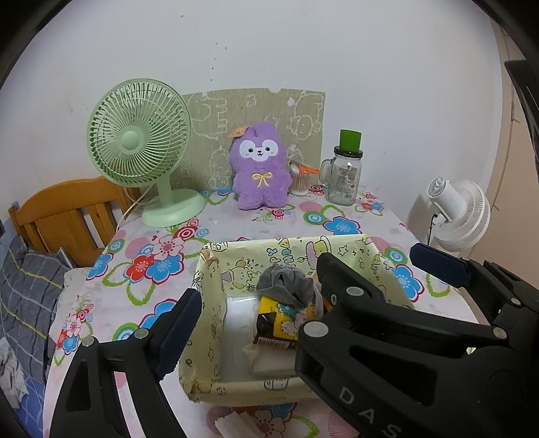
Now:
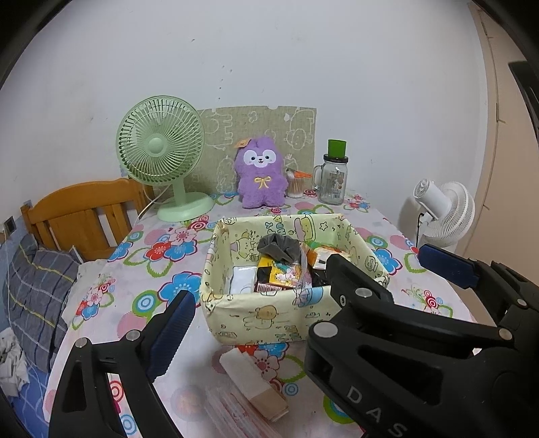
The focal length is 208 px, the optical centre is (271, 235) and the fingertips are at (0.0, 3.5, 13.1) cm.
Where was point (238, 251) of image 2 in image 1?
[232, 282]
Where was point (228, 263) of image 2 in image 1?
[219, 300]
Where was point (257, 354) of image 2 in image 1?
[259, 414]
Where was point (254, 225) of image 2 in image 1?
[252, 252]
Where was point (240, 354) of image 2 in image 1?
[238, 418]
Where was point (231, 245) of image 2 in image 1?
[222, 276]
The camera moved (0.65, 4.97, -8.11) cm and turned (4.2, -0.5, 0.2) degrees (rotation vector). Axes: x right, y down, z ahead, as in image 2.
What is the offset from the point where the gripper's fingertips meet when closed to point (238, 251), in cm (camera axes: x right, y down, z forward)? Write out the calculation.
Match in image 1: (232, 282)
Lens distortion: small
Without the rotation = (232, 282) rotated by (-4.2, 0.5, -0.2) degrees = (233, 298)
Shift in y = 298 − 251 = 47 px
Pixels from centre = 298 − 235 = 63 px
Depth = (focal length × move down − pixels from centre × move ahead) / shift = (208 × 4.97 − 63 × (-8.11)) / 47 = (1033.76 − (-510.93)) / 47 = 1544.69 / 47 = 32.9 cm
Right of the camera = (x − centre x) × depth / focal length = (238 − 271) × 32.9 / 208 = -5.2 cm
Down from the camera = (y − centre y) × depth / focal length = (251 − 235) × 32.9 / 208 = 2.5 cm
From the fingertips = (right, down, depth) − fingertips = (-5.2, 2.5, 32.9) − (0.0, 3.5, 13.1) = (-5.2, -1.0, 19.8) cm
Would closing now pinch that exact spot? no
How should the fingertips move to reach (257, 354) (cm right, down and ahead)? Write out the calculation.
Match in image 1: (259, 414)
Lens distortion: too large to triangulate
Estimated depth ≈ 22.0 cm
Right of the camera ≈ -1.7 cm
Down from the camera ≈ 14.2 cm
From the fingertips = (right, down, depth) − fingertips = (-1.7, 14.2, 22.0) − (0.0, 3.5, 13.1) = (-1.7, 10.7, 8.9) cm
Would closing now pinch that exact spot? no
